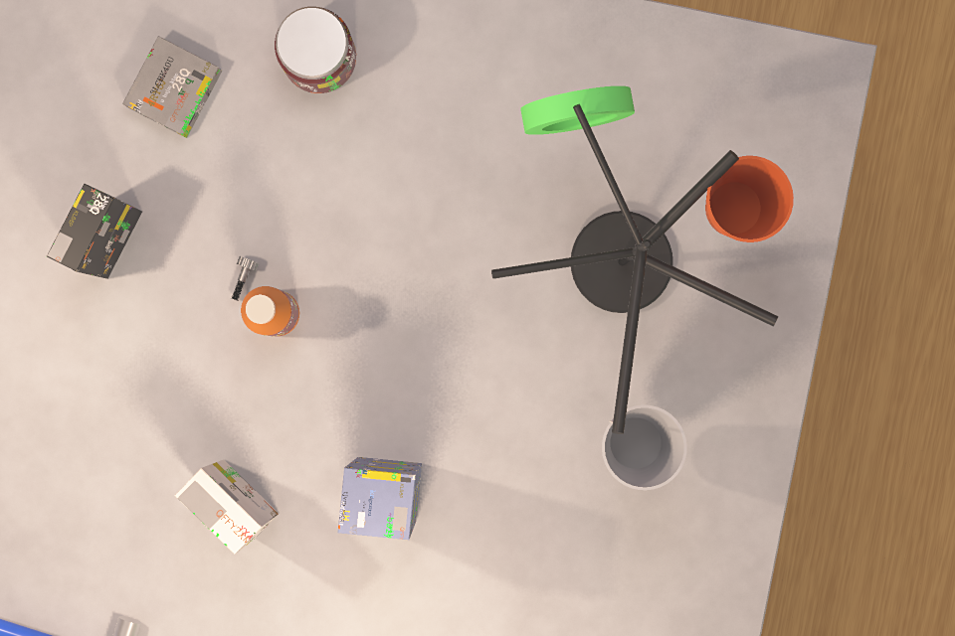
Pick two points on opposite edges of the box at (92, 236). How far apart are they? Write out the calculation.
True size ≈ 8.6 cm
Endpoints: (75, 270), (113, 197)
Size in pixels = √((113 − 75)² + (270 − 197)²) = 82 px
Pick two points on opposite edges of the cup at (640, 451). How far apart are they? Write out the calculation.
True size ≈ 8.7 cm
Endpoints: (612, 475), (677, 421)
Size in pixels = √((677 − 612)² + (475 − 421)²) = 85 px
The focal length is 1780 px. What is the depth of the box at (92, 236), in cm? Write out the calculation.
Depth = focal length × true size / size in pixels = 1780 × 8.6 / 82 = 186.7 cm
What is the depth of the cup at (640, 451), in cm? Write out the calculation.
Depth = focal length × true size / size in pixels = 1780 × 8.7 / 85 = 182.2 cm
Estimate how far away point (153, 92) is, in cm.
198.1
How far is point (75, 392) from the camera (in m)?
2.001
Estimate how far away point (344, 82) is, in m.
2.002
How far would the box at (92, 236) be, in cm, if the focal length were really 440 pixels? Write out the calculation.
Depth = focal length × true size / size in pixels = 440 × 8.6 / 82 = 46.1 cm
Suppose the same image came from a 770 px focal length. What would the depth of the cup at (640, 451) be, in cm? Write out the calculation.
Depth = focal length × true size / size in pixels = 770 × 8.7 / 85 = 78.8 cm
